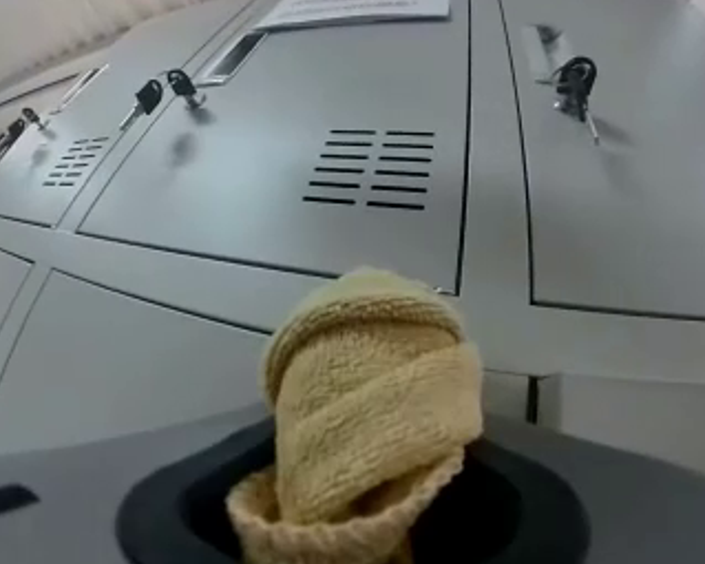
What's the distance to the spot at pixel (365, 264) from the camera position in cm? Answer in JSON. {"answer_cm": 15.2}
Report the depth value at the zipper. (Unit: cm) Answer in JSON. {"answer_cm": null}
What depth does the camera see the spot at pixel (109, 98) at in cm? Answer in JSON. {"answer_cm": 30.6}
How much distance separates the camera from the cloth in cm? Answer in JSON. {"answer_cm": 7.6}
